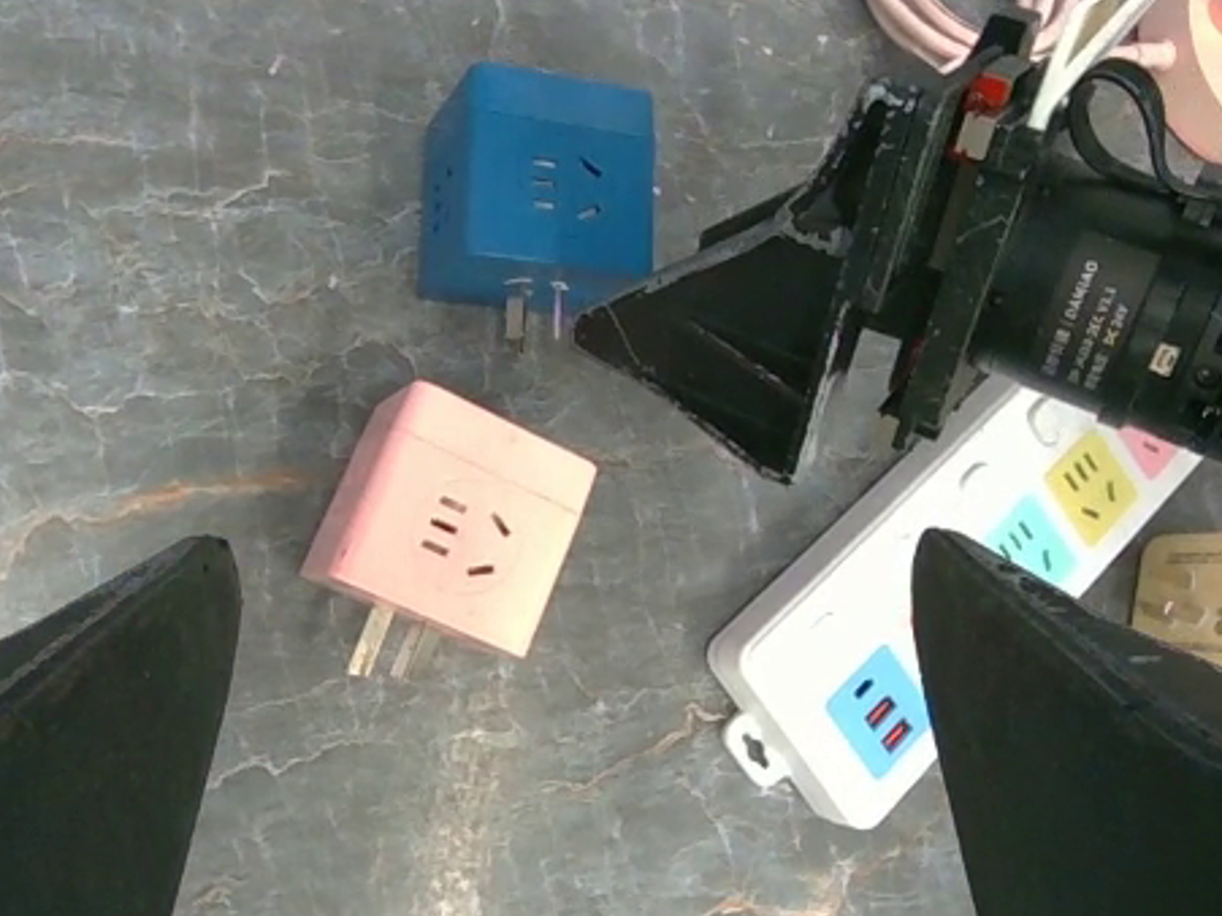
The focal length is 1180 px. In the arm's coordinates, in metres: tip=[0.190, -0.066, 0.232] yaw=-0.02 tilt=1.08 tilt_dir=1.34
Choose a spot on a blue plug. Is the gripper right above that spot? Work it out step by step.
Blue plug: pixel (537, 142)
Where the gripper would land: (331, 585)
Error right in the image ≈ 0.053 m
Error up in the image ≈ 0.127 m
Image right, in the arm's axes = (cos(yaw), sin(yaw)) = (cos(-0.02), sin(-0.02)) = (1.000, -0.020)
Image up, in the arm's axes = (-sin(yaw), cos(yaw)) = (0.020, 1.000)
Move = error right * image right + error up * image up = 0.053 * (1.000, -0.020) + 0.127 * (0.020, 1.000) = (0.056, 0.126) m
New position = tip + move = (0.190, -0.066) + (0.056, 0.126) = (0.246, 0.060) m
Length of the move = sqrt(0.056^2 + 0.126^2) = 0.138 m
Lined up (within 0.02 m)? 0.138 >= 0.02, so no
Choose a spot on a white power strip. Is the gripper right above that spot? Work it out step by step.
White power strip: pixel (1041, 481)
Where the gripper would land: (331, 585)
Error right in the image ≈ 0.261 m
Error up in the image ≈ 0.037 m
Image right, in the arm's axes = (cos(yaw), sin(yaw)) = (cos(-0.02), sin(-0.02)) = (1.000, -0.020)
Image up, in the arm's axes = (-sin(yaw), cos(yaw)) = (0.020, 1.000)
Move = error right * image right + error up * image up = 0.261 * (1.000, -0.020) + 0.037 * (0.020, 1.000) = (0.262, 0.032) m
New position = tip + move = (0.190, -0.066) + (0.262, 0.032) = (0.452, -0.034) m
Length of the move = sqrt(0.262^2 + 0.032^2) = 0.264 m
Lined up (within 0.02 m)? 0.264 >= 0.02, so no
